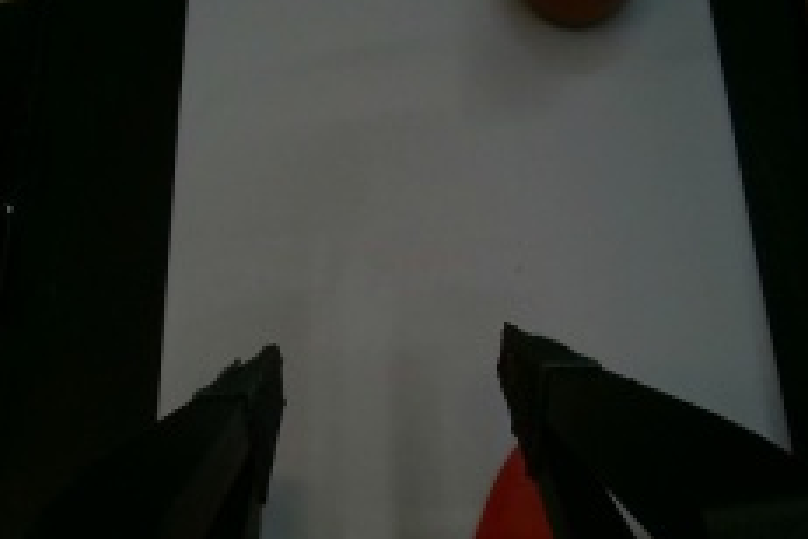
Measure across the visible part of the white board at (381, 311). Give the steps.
Actual size ≈ 28.6 cm
Endpoints: (165, 351), (750, 244)
Size in the image = sqrt((750 - 165)^2 + (351 - 244)^2) = 595 px
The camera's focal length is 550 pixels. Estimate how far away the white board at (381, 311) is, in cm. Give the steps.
Depth = focal length * actual size / size in the image = 550 * 28.6 / 595 = 26.4 cm
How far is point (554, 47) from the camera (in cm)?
28.8
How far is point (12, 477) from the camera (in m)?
0.29
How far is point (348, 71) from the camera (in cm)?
31.1
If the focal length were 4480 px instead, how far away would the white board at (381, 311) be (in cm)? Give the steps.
Depth = focal length * actual size / size in the image = 4480 * 28.6 / 595 = 215.3 cm
